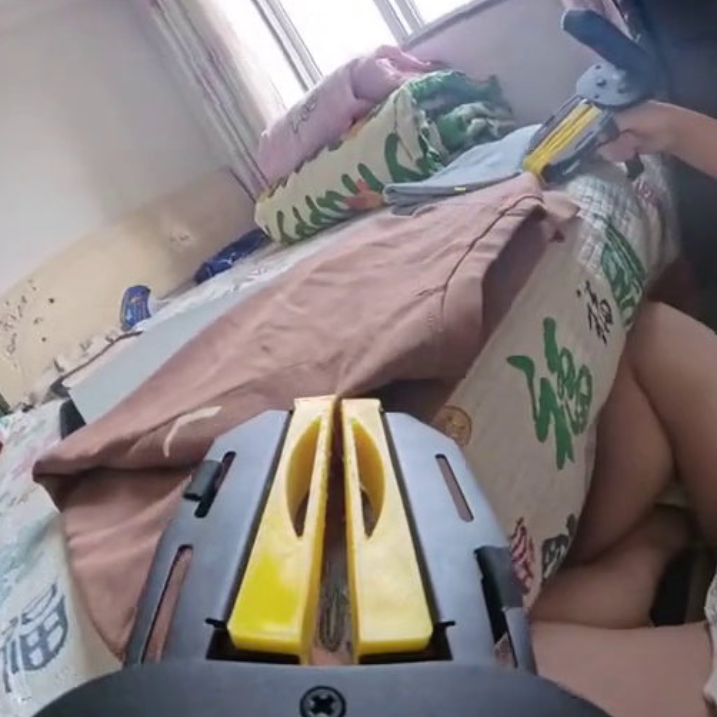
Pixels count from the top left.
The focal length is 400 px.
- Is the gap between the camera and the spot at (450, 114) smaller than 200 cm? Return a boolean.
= True
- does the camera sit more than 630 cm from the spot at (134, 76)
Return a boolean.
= False
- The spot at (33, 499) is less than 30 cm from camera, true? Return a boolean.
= False
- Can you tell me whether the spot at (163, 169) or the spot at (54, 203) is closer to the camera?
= spot at (54, 203)
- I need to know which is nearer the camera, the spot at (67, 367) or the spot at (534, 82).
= spot at (534, 82)
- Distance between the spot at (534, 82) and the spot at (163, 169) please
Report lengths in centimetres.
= 278
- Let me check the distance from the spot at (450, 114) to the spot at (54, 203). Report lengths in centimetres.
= 278
